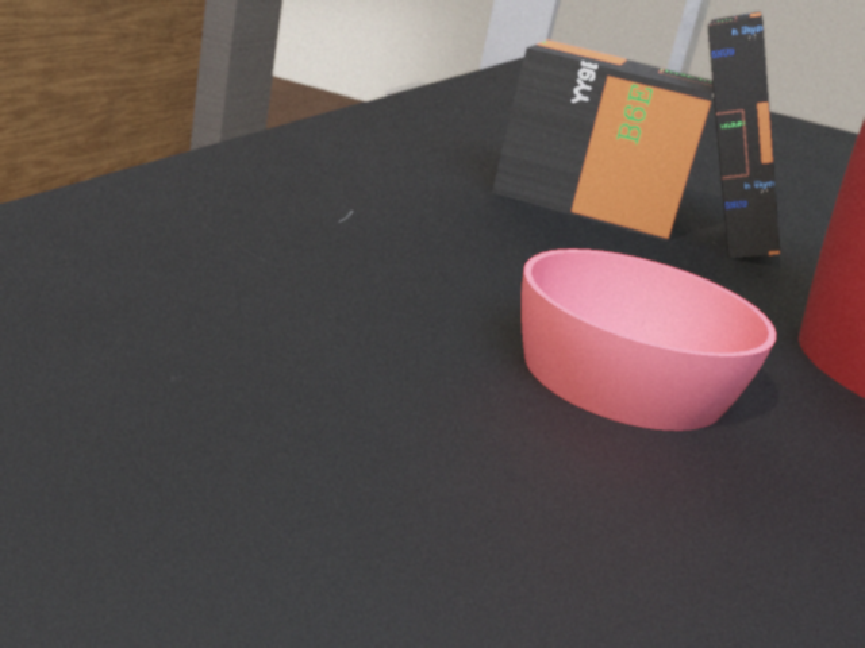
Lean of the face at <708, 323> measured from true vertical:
13 degrees
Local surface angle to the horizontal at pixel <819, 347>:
84 degrees
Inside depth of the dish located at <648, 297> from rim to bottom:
2.1 cm
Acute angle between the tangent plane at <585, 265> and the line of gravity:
8 degrees
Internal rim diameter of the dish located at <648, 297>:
6.2 cm
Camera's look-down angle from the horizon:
23 degrees
